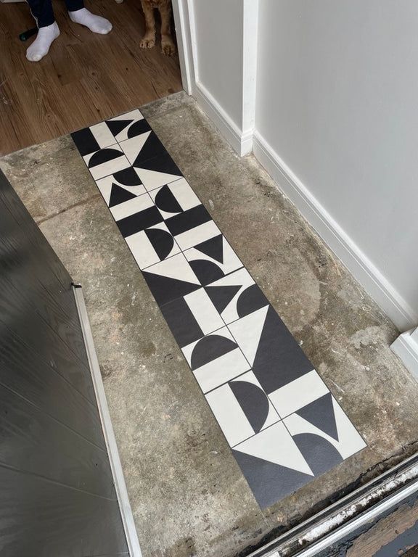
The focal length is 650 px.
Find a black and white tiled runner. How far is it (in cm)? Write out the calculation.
Pixel: (218, 316)
Edge pixels: (104, 122), (313, 476)
Size in pixels = sqrt((313 - 104)**2 + (476 - 122)**2) = 411 px
Real size ~ 126.2 cm
Depth = focal length * real size / size in pixels = 650 * 126.2 / 411 = 199.6 cm
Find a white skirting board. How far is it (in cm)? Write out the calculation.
Pixel: (223, 121)
Edge pixels: (194, 85), (250, 152)
Size in pixels = sqrt((250 - 194)**2 + (152 - 85)**2) = 87 px
Real size ~ 31.9 cm
Depth = focal length * real size / size in pixels = 650 * 31.9 / 87 = 238.3 cm
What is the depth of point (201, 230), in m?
2.16
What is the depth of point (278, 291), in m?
2.03
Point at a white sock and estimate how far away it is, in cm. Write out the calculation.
Pixel: (91, 21)
Edge pixels: (68, 11), (111, 30)
Size in pixels = sqrt((111 - 68)**2 + (30 - 11)**2) = 47 px
Real size ~ 20.3 cm
Depth = focal length * real size / size in pixels = 650 * 20.3 / 47 = 280.7 cm
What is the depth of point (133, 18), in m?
2.88
